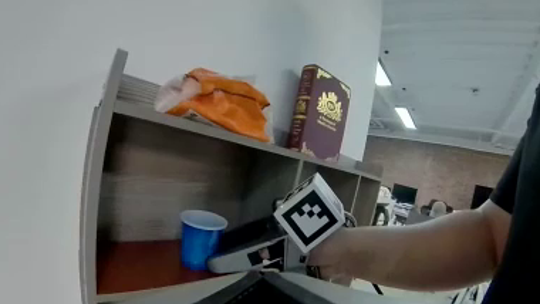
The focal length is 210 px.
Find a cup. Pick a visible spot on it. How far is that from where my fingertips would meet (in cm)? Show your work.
Where the fingertips would meet: at (273, 266), depth: about 11.0 cm
Cup: at (199, 237), depth: about 30.0 cm
Ahead = object depth - fingertip depth = 30.0 - 11.0 = 19.0 cm
Right of the fingertips: about -9.4 cm
Down from the fingertips: about 4.9 cm
Distance = sqrt(ahead^2 + right^2 + down^2) = sqrt(19.0^2 + (-9.4)^2 + 4.9^2) = 21.8 cm
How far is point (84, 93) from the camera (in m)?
0.251
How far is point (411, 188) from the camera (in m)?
4.058
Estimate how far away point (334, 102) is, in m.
0.533
